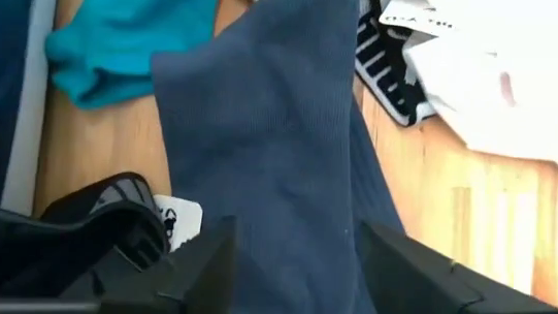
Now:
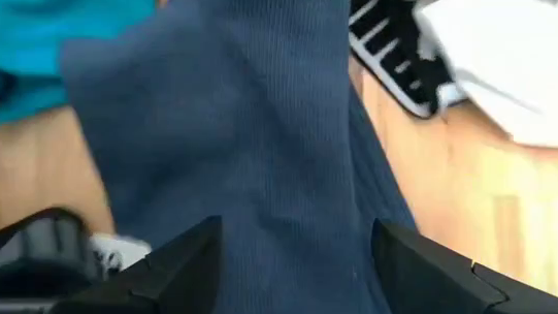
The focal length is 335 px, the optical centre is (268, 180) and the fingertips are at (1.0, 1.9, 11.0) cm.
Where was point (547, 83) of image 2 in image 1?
[488, 109]
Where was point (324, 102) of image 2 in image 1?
[334, 109]
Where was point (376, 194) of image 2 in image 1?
[366, 179]
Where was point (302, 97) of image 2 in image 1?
[319, 104]
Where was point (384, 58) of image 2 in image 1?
[379, 80]
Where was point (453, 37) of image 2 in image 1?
[430, 70]
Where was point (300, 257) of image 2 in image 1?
[307, 220]
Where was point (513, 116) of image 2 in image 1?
[470, 130]
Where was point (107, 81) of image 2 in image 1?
[180, 84]
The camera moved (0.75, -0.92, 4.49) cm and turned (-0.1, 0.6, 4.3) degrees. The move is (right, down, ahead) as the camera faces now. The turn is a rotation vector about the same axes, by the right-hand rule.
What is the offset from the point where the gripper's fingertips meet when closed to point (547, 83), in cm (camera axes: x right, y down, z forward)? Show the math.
Match in image 1: (488, 109)
Lens distortion: small
With the camera's turn undone = (488, 109) rotated by (0.1, -0.6, -4.3) degrees = (477, 93)
Parallax in x = 477 - 547 = -70 px
Pixels from centre = 477 - 268 = 209 px
Depth = (focal length * move right - pixels from centre * move ahead) / parallax = (335 * 0.75 - 209 * 4.49) / (-70) = (251.25 - 938.41) / (-70) = -687.16 / (-70) = 9.8 cm
Right of the camera = (x - centre x) * depth / focal length = (547 - 268) * 9.8 / 335 = 8.2 cm
Down from the camera = (y - centre y) * depth / focal length = (83 - 180) * 9.8 / 335 = -2.8 cm
Offset = (right, down, depth) - fingertips = (8.2, -2.8, 9.8) - (1.0, 1.9, 11.0) = (7.2, -4.7, -1.2) cm
Between the fingers? no
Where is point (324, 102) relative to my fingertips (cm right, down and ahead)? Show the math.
Match in image 1: (334, 109)
Lens distortion: small
With the camera's turn undone = (334, 109) rotated by (0.1, -0.6, -4.3) degrees = (325, 104)
Parallax in y = 104 - 102 = 2 px, too small to triangulate
Depth by eye: about 11.2 cm
Right of the camera = (x - centre x) * depth / focal length = (324 - 268) * 11.2 / 335 = 1.9 cm
Down from the camera = (y - centre y) * depth / focal length = (102 - 180) * 11.2 / 335 = -2.6 cm
Offset = (right, down, depth) - fingertips = (1.9, -2.6, 11.2) - (1.0, 1.9, 11.0) = (0.9, -4.5, 0.2) cm
Between the fingers? no
